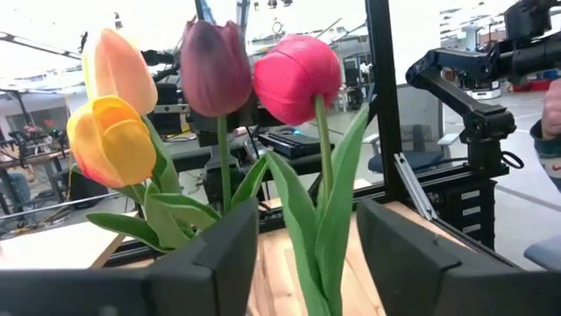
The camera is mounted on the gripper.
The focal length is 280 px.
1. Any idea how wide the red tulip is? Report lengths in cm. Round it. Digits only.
4
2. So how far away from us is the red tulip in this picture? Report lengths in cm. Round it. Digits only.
12
